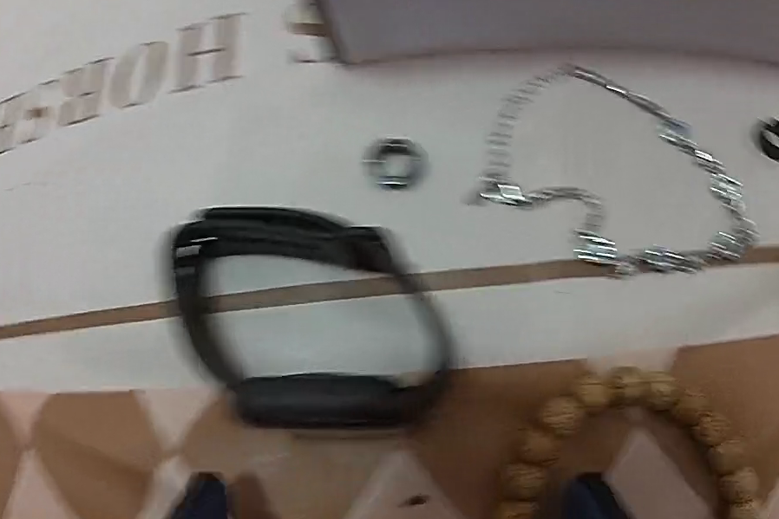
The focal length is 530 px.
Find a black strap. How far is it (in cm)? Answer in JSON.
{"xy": [313, 401], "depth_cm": 10.8}
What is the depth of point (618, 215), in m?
0.128
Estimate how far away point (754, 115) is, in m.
0.126
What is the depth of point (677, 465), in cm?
11.9
